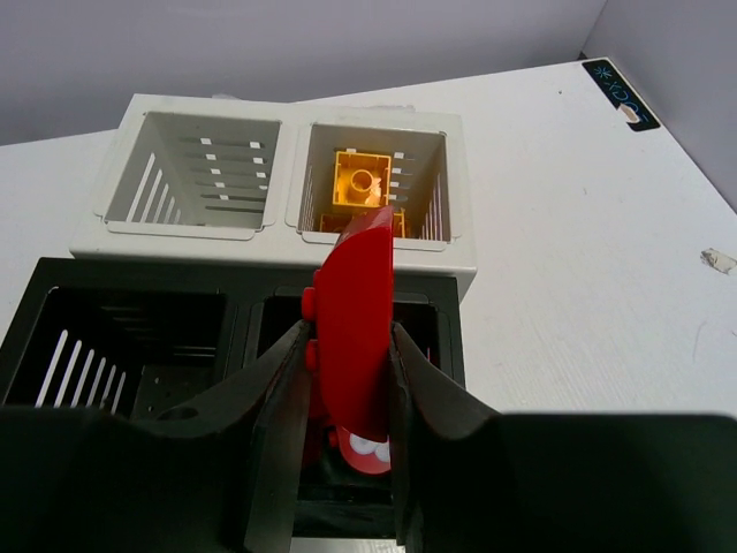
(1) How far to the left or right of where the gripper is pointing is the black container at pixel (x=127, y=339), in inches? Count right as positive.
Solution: -5.0
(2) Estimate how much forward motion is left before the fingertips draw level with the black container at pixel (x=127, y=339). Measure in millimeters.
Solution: 48
